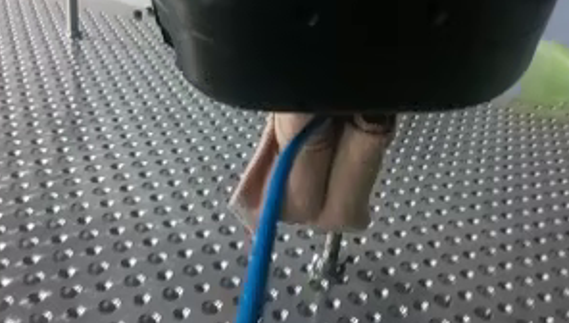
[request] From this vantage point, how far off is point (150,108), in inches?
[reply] The depth is 18.1 in.
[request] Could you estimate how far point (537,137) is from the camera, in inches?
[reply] Around 20.2 in.
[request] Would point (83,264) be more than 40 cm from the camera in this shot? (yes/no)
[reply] No
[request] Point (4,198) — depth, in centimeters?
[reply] 32.5 cm.
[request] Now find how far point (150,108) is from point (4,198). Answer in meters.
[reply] Estimated: 0.157 m.
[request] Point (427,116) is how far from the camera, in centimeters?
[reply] 52.2 cm or so.
